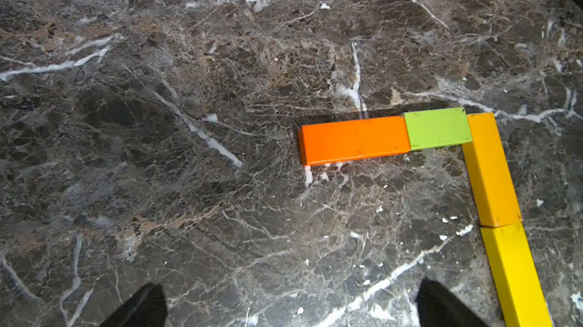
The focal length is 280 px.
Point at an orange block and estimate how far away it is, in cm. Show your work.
Location: (348, 140)
Edge pixels: (299, 146), (407, 133)
Apparent span = √((407 - 299)² + (146 - 133)²) = 109 px
Real span ≈ 9.1 cm
Distance from the camera = focal length · real span / apparent span = 280 · 9.1 / 109 = 23.4 cm
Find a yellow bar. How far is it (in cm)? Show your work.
Location: (528, 320)
Edge pixels: (498, 295), (539, 284)
Apparent span = √((539 - 498)² + (295 - 284)²) = 42 px
Real span ≈ 3.3 cm
Distance from the camera = focal length · real span / apparent span = 280 · 3.3 / 42 = 22.0 cm
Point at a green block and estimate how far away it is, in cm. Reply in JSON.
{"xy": [436, 128], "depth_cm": 23.6}
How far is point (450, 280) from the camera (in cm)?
22.7
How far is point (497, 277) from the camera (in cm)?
22.9
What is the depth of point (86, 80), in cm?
20.6
